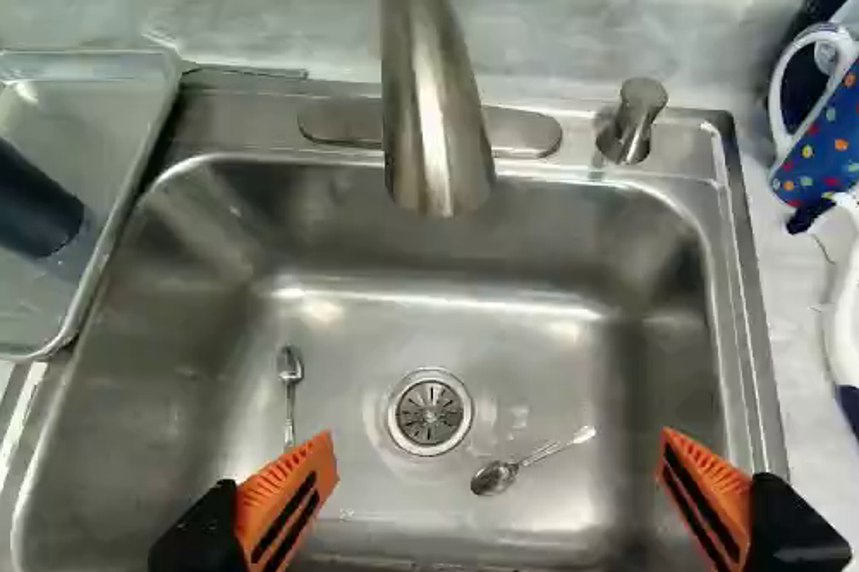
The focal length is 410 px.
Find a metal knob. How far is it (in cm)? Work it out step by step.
Position in the image: (633, 119)
Endpoints: (615, 112), (652, 130)
Size in the image = sqrt((652 - 615)**2 + (130 - 112)**2) = 41 px
Physical size ~ 3.8 cm
Depth = focal length * physical size / size in the image = 410 * 3.8 / 41 = 38.0 cm
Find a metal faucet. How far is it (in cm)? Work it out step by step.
Position in the image: (435, 109)
Endpoints: (382, 69), (470, 63)
Size in the image = sqrt((470 - 382)**2 + (69 - 63)**2) = 88 px
Physical size ~ 3.8 cm
Depth = focal length * physical size / size in the image = 410 * 3.8 / 88 = 17.7 cm
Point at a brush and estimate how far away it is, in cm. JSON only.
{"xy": [856, 361], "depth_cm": 33.1}
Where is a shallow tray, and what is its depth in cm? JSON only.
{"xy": [102, 110], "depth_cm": 41.2}
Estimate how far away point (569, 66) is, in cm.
42.3
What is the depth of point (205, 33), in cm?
40.9
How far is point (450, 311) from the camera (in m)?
0.563
